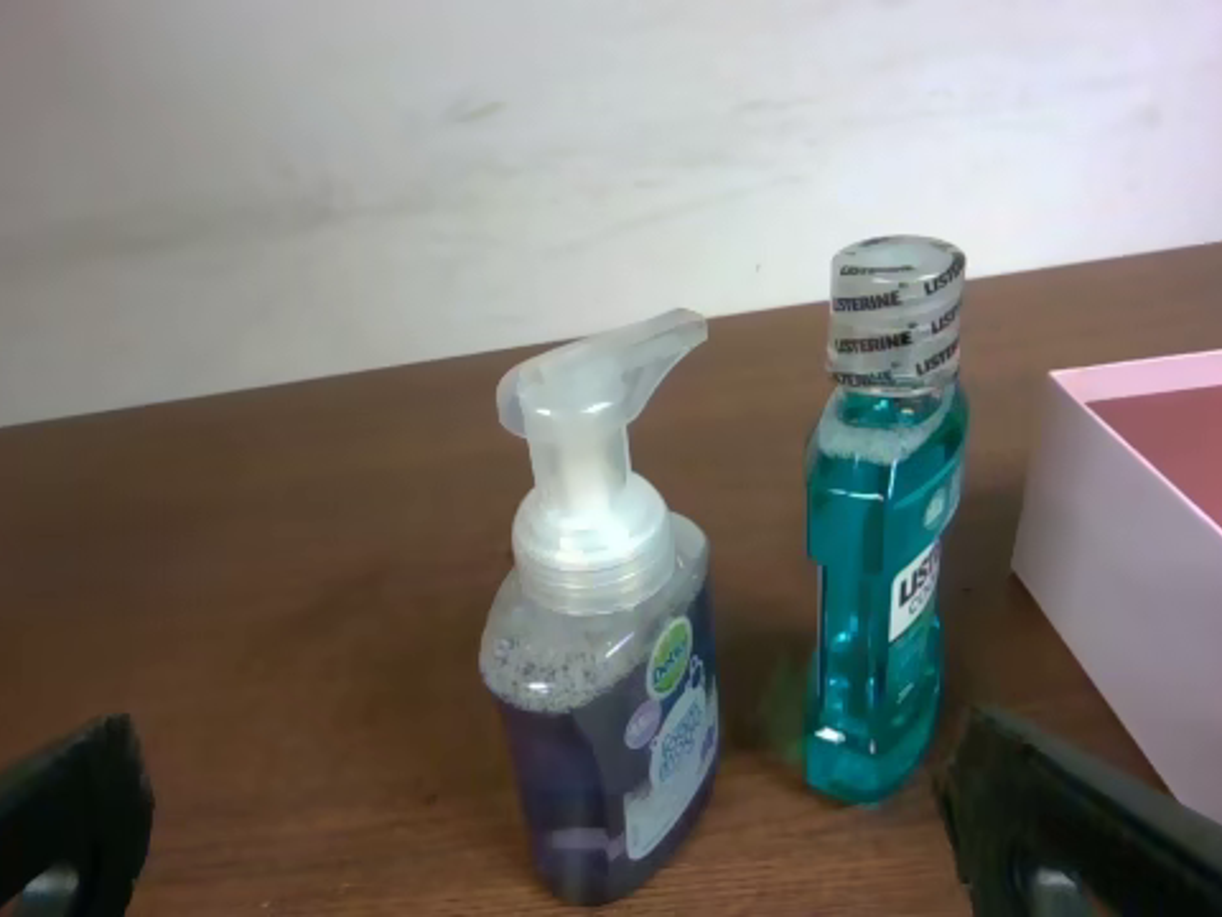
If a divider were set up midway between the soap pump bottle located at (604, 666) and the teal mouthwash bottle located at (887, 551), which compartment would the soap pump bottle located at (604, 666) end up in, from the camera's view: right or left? left
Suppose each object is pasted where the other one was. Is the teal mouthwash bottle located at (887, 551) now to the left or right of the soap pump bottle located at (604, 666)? left
